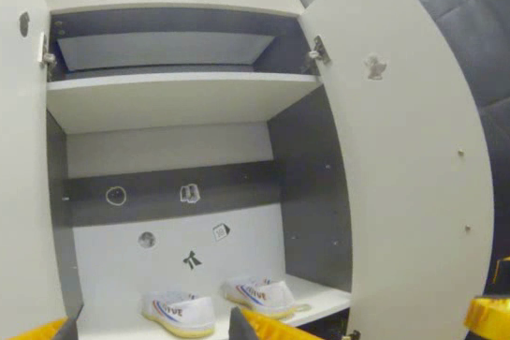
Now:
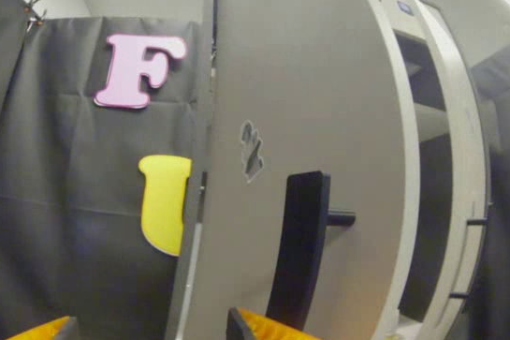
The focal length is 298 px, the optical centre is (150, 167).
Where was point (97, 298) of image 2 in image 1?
hidden
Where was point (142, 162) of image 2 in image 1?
hidden
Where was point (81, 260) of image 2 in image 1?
out of view
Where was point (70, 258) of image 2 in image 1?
out of view
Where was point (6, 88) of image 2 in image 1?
out of view
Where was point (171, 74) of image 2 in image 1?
hidden
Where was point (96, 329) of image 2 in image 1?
out of view
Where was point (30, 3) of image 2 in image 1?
out of view
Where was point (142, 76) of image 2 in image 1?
hidden
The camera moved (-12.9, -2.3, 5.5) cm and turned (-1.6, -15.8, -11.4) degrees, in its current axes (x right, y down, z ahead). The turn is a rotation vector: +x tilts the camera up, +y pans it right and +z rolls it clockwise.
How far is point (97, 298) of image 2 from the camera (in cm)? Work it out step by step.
In image 1: hidden, so can't triangulate
Depth: about 89.1 cm
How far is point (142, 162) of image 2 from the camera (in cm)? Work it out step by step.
In image 1: hidden, so can't triangulate
Depth: about 103.0 cm
